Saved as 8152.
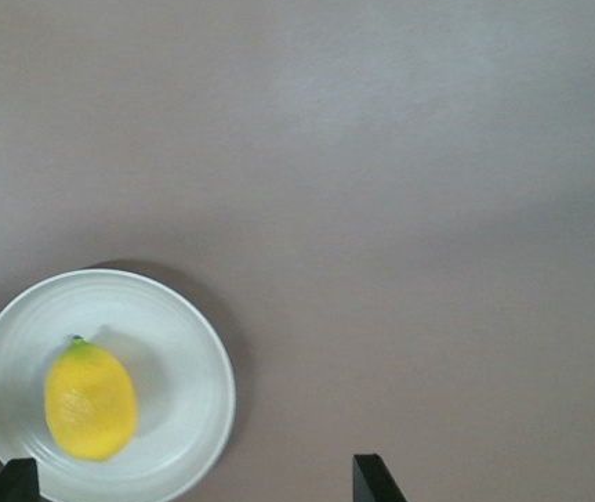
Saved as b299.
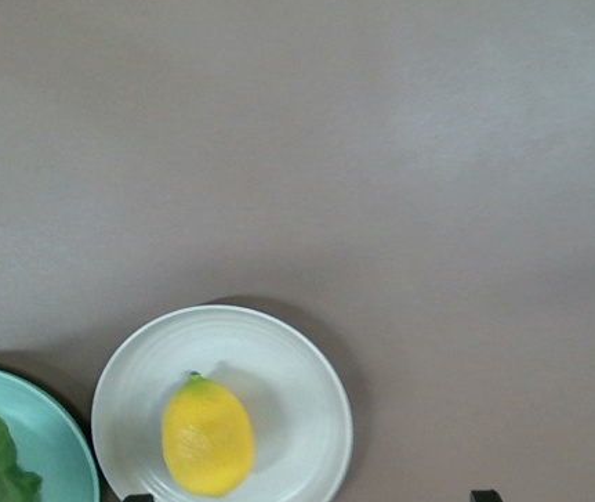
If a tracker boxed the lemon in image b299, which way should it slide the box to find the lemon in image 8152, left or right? left
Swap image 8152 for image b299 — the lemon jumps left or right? right
